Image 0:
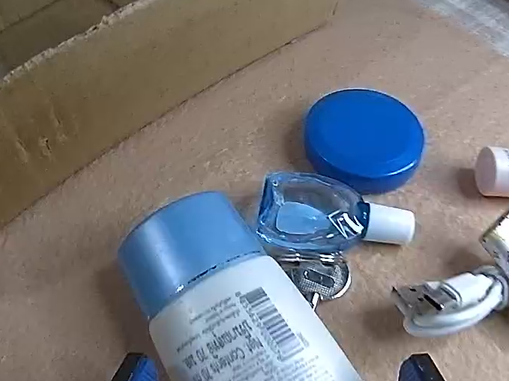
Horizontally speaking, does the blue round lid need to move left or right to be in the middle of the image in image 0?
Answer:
Left
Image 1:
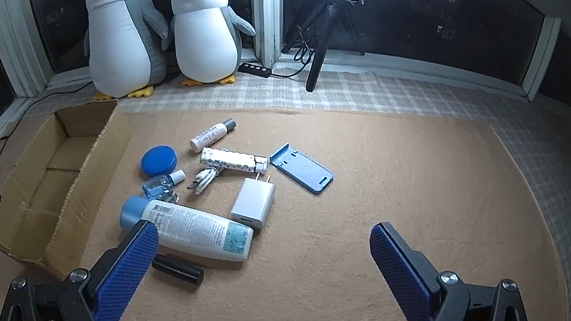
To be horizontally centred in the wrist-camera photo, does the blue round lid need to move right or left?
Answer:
Right
